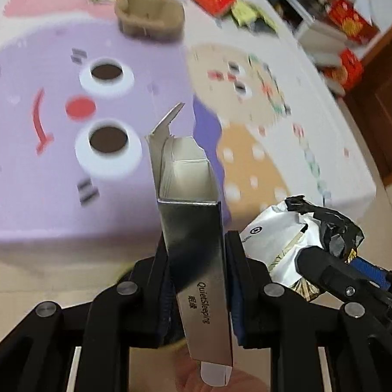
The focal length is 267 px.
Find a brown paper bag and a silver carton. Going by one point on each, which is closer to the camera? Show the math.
Brown paper bag: at (149, 13), depth ≈ 36.3 cm
Silver carton: at (191, 225), depth ≈ 8.0 cm
Depths: 8.0 < 36.3
Closer to the camera: silver carton
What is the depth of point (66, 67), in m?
0.28
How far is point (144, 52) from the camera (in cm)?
33.4
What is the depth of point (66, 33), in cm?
30.8
